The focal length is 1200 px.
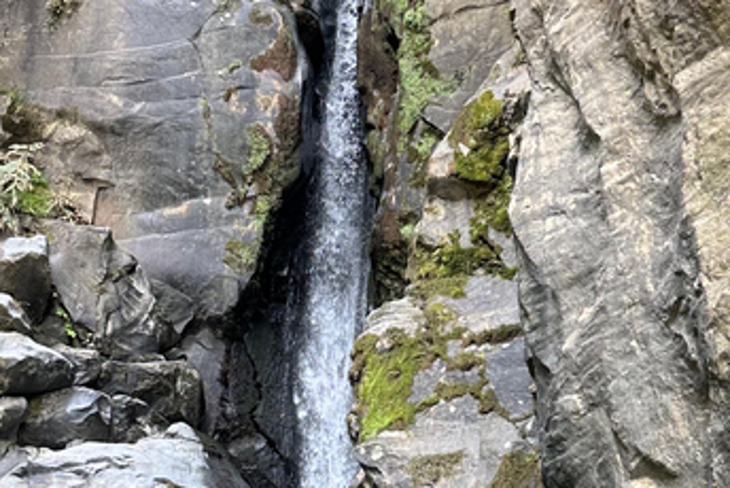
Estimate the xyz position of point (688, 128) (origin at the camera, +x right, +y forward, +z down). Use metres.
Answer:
(2.11, 7.83, -0.75)

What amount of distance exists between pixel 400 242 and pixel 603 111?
5689 mm

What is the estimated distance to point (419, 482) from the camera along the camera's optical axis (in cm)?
1068

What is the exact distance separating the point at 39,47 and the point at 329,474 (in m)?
7.31

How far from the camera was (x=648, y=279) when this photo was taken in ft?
27.0

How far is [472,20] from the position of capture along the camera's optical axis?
15268mm

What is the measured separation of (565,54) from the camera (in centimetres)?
999

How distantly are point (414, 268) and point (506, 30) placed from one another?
12.4ft

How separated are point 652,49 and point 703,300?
2012mm

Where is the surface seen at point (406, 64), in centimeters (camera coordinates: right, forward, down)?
(53, 1542, -229)

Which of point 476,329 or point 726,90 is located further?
point 476,329

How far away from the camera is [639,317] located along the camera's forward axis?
27.1 feet

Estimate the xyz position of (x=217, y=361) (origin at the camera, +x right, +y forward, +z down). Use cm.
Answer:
(-194, 1564, 155)

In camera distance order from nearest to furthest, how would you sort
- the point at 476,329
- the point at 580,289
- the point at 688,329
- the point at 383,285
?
1. the point at 688,329
2. the point at 580,289
3. the point at 476,329
4. the point at 383,285

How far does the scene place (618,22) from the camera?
920cm

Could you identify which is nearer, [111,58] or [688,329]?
[688,329]

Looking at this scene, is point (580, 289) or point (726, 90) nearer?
point (726, 90)

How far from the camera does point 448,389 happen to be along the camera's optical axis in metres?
11.4

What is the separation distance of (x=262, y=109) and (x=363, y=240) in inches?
92.0

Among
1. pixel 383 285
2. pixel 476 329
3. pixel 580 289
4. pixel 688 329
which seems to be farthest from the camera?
pixel 383 285

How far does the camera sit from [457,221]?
12.8m

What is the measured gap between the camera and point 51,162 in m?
16.4

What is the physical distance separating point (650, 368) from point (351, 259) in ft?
30.3
